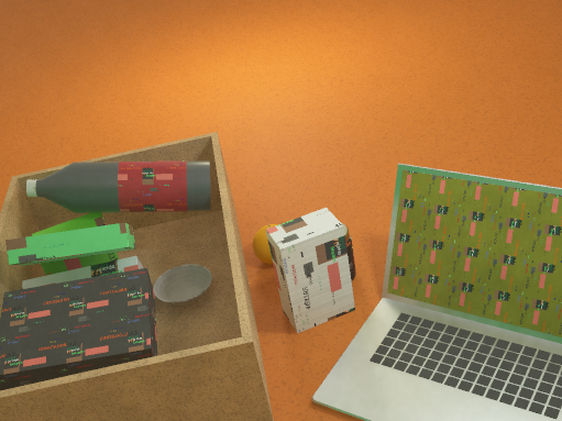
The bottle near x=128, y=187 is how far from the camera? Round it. The bottle near x=128, y=187 has a depth from the camera of 124 cm.
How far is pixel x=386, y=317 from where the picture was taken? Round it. Pixel x=386, y=317 lies at roughly 114 cm from the camera.
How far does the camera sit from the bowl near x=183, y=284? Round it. The bowl near x=183, y=284 sits 131 cm from the camera.
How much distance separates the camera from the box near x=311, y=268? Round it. The camera sees the box near x=311, y=268 at a depth of 111 cm.
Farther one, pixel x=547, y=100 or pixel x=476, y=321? When pixel x=547, y=100 and pixel x=476, y=321 are compared by camera distance, the farther is pixel x=547, y=100.
